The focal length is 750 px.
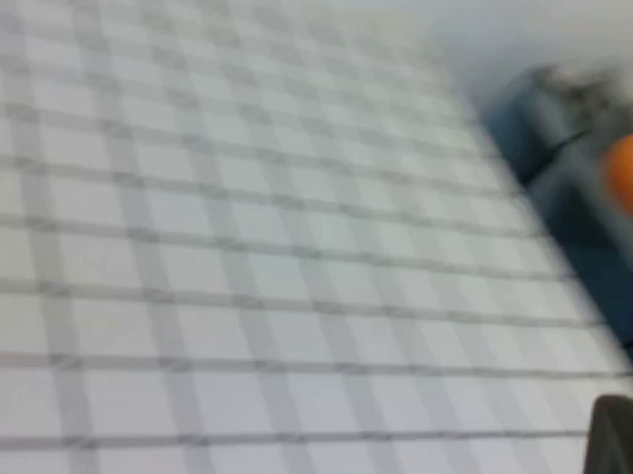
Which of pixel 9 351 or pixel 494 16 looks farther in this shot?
pixel 494 16

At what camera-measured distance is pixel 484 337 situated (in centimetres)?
49.6

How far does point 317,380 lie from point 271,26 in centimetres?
28.6

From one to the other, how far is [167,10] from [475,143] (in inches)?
10.36

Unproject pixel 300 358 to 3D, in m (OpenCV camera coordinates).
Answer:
(-0.008, 0.067, 0.410)

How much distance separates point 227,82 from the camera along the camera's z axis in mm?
509

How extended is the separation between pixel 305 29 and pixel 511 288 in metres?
0.253

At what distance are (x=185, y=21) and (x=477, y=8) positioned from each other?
1.007 feet

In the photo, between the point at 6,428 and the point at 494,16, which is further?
the point at 494,16

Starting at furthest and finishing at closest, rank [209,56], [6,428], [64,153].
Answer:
[209,56] > [64,153] > [6,428]

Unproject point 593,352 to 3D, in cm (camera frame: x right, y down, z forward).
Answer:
(20.2, 8.5, 54.6)

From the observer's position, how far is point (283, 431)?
1.247 feet

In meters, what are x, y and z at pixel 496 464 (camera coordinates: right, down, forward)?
(0.106, 0.135, 0.443)

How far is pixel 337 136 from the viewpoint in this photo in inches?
21.04

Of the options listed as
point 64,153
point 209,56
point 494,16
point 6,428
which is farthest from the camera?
point 494,16

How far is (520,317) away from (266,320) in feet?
0.677

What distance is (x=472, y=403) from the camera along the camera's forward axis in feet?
1.506

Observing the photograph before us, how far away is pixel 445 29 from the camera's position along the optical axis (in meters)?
0.711

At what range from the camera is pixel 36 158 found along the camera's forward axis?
15.74 inches

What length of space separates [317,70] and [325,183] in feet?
0.366

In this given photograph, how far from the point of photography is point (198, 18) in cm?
53.2

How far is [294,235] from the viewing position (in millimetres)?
457

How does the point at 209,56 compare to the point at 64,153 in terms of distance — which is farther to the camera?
the point at 209,56
